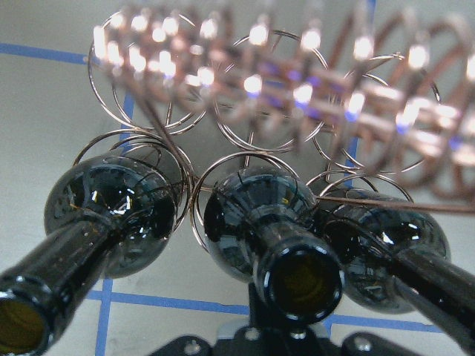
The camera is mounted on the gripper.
<question>distance left right from fingers to the near-black wine bottle near [410, 254]?</question>
<answer>Approximately 0.076 metres right.</answer>
<question>Suppose you drive the end effector forward by 0.03 metres. Would you still come up short of the near-black wine bottle near [410, 254]? Answer yes or no.</question>
<answer>no</answer>
